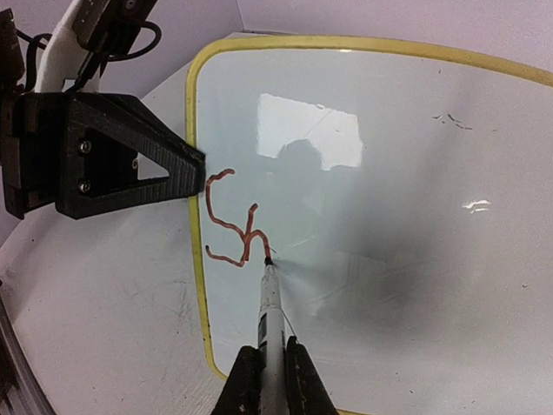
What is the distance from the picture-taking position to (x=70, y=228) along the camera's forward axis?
0.345 meters

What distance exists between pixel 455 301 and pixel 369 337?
0.157ft

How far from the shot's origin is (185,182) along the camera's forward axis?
5.30 inches

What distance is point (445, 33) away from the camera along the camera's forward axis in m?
0.409

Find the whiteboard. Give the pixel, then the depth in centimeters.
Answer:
(390, 216), 11.8 centimeters

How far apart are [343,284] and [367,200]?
0.043 metres

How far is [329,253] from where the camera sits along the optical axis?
0.133 metres

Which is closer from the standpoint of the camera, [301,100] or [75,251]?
[301,100]

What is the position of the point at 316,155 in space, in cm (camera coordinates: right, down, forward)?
(1.6, -2.1, 12.1)

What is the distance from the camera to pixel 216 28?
618 millimetres

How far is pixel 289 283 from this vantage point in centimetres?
14.7

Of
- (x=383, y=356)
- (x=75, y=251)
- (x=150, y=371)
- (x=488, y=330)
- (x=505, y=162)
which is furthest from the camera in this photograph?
(x=75, y=251)

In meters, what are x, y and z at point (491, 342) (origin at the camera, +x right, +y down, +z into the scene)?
(0.111, 0.069, 0.116)

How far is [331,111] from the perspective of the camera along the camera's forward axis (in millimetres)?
112

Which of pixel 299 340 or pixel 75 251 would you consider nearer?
pixel 299 340

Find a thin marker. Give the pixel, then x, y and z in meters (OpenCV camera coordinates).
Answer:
(270, 311), at (-0.002, 0.039, 0.108)

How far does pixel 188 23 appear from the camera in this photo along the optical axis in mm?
550

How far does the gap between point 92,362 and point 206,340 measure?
0.157 metres

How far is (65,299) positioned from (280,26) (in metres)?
0.679
